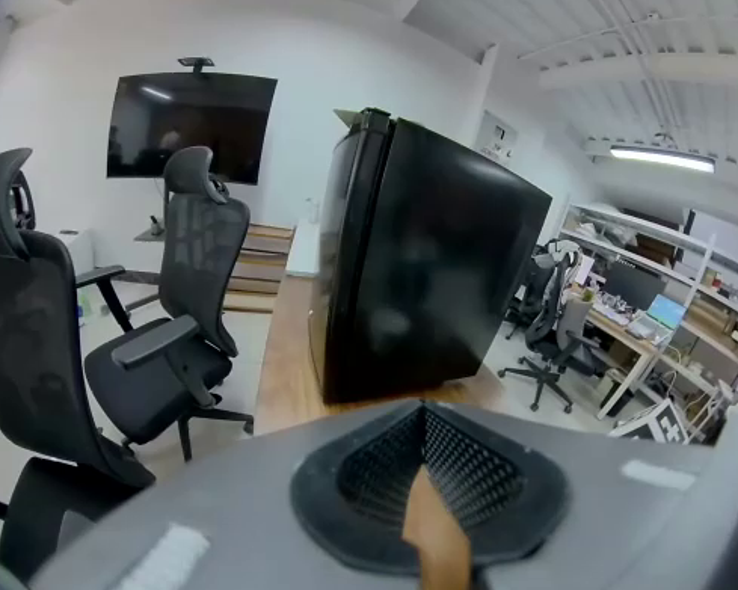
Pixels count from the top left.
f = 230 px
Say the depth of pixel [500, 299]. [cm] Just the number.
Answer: 41.4
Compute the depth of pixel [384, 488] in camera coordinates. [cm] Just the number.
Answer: 8.0
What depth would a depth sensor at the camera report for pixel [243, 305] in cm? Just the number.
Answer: 176.1
